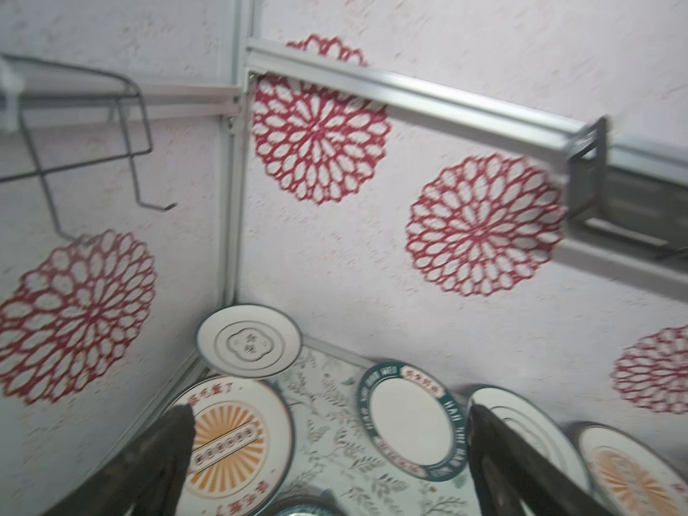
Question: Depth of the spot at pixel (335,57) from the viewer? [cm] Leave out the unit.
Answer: 37

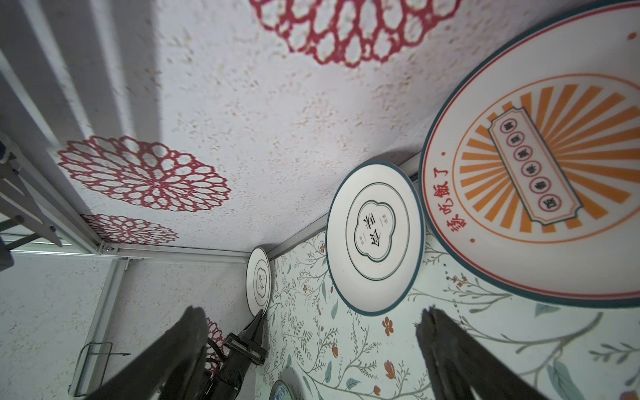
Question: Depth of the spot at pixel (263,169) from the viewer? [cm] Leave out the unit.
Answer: 32

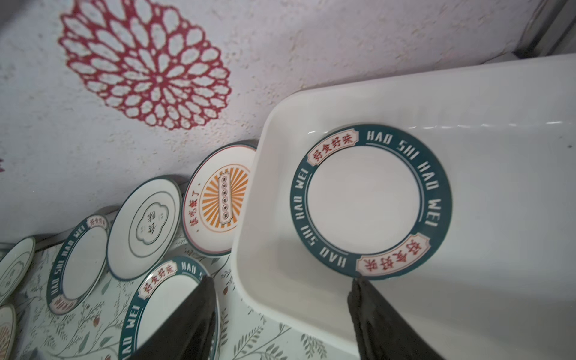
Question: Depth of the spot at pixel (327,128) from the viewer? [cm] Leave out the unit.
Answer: 30

